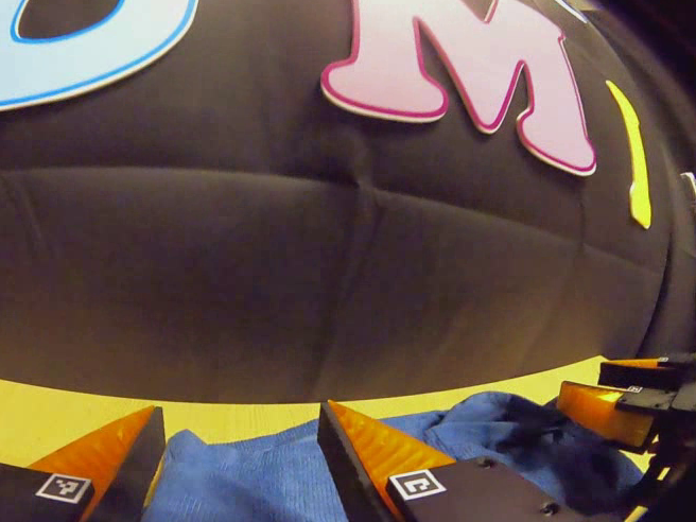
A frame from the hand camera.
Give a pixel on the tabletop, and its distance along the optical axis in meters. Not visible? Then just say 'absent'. (1, 417), 0.158 m
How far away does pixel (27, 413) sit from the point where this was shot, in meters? About 0.181 m.
